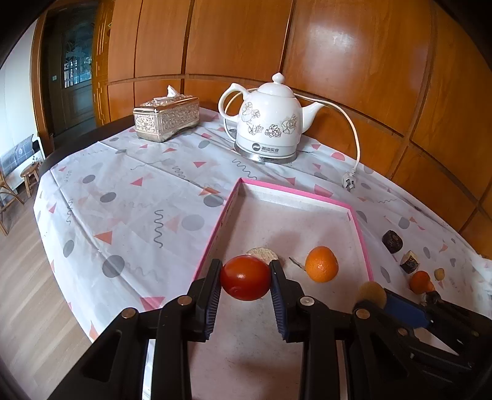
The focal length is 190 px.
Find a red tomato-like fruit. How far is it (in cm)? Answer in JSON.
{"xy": [245, 278], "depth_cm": 10.1}
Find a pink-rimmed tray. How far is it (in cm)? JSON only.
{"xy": [295, 192], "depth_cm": 28.1}
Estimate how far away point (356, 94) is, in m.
0.346
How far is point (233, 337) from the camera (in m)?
0.144
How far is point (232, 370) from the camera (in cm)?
12.0
